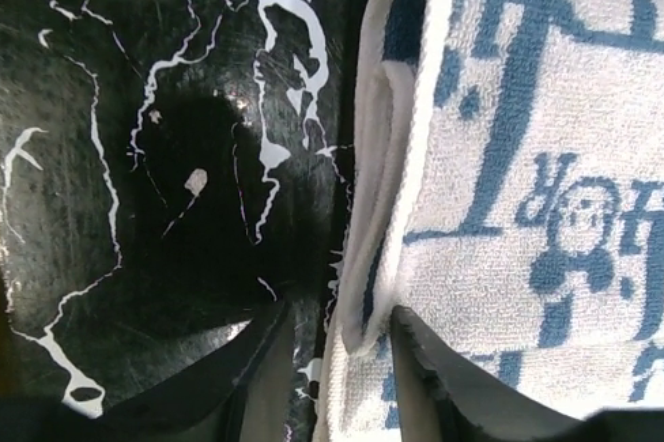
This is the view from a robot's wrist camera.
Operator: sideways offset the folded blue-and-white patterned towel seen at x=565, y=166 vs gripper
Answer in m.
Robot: 0.061 m right
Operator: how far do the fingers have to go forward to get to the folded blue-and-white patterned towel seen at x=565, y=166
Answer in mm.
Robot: ~31 mm
